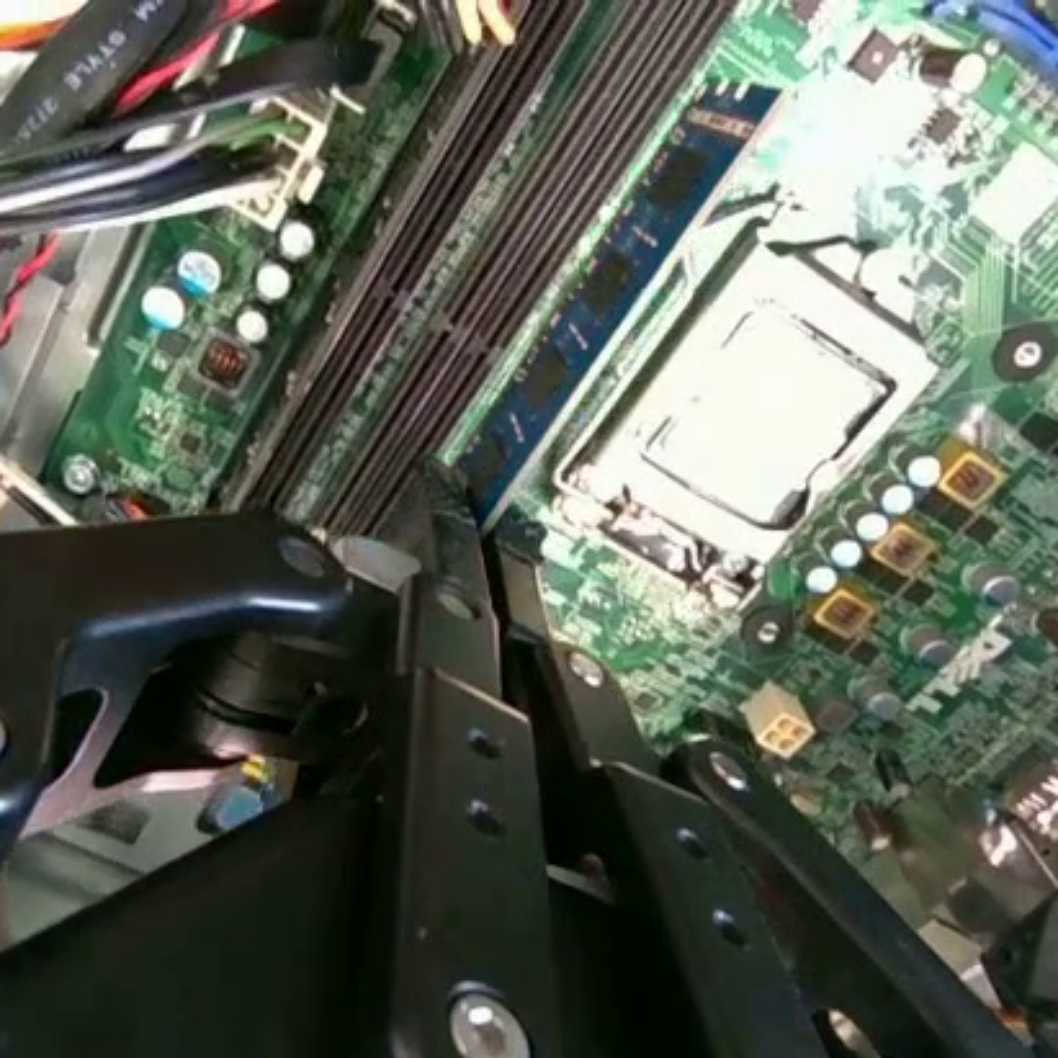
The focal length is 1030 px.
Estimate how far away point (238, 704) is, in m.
0.110
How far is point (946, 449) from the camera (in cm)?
20.5
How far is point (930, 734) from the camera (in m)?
0.244
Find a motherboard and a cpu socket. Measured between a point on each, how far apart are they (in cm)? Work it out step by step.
Motherboard: pixel (786, 310), depth ≈ 18.8 cm
Cpu socket: pixel (781, 374), depth ≈ 19.3 cm
Offset in the image plane ≈ 1.1 cm
Depth offset = 19.3 - 18.8 = 0.5 cm
Distance = sqrt(offset in the image plane^2 + depth offset^2) = sqrt(1.1^2 + 0.5^2) = 1.2 cm
